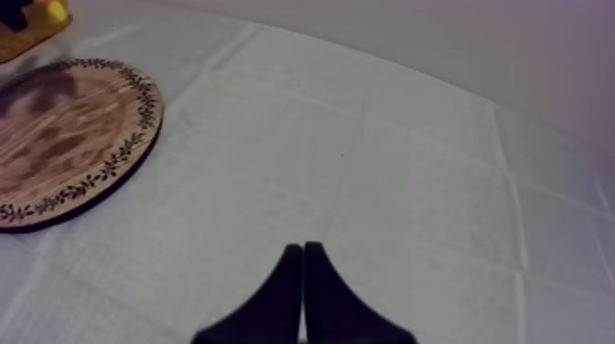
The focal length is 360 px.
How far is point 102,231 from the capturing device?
0.266 metres

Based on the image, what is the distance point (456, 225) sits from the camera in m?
0.367

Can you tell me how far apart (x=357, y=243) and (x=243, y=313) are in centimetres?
26.2

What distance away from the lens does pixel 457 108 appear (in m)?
0.544

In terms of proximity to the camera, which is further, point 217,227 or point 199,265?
point 217,227

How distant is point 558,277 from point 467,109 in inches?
12.39

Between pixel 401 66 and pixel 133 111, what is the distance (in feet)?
1.462

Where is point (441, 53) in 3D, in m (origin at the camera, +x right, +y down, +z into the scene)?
(0.218, -0.212, 0.577)

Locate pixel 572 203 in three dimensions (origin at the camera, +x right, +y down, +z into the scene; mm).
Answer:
(392, 46, 445)

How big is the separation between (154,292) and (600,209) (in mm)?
635

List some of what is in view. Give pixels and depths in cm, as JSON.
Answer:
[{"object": "board", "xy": [63, 137], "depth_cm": 32.0}]

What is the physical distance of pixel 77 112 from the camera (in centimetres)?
34.8

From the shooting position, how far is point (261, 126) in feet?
1.345

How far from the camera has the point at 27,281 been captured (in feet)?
0.694

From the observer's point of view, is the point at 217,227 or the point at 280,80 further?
the point at 280,80

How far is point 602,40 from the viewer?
48.3 cm

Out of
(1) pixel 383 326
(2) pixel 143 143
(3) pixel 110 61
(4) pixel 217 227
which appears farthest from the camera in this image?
(3) pixel 110 61

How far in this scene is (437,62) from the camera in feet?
1.932
